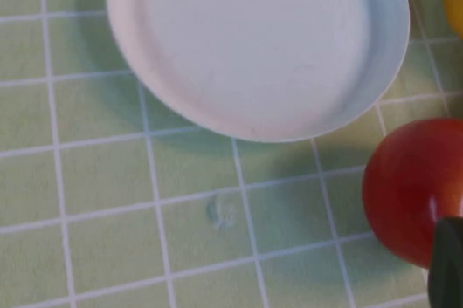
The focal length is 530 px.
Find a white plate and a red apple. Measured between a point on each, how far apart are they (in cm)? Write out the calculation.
White plate: pixel (266, 32), depth ≈ 33.5 cm
Red apple: pixel (439, 167), depth ≈ 25.4 cm
Gap across the image ≈ 11.8 cm
Depth gap = 33.5 − 25.4 = 8.1 cm
Distance = √(gap across the image² + depth gap²) = √(11.8² + 8.1²) = 14.3 cm
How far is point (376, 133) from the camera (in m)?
0.329
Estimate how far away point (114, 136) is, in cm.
29.7
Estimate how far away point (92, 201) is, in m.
0.284
